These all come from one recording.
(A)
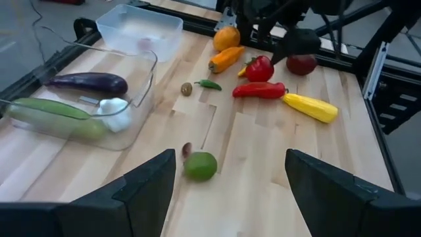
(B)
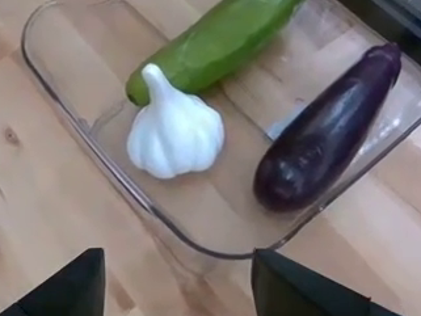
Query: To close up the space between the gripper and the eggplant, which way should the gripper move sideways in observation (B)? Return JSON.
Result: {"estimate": "right"}
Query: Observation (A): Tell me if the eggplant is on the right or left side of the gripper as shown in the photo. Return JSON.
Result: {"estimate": "left"}
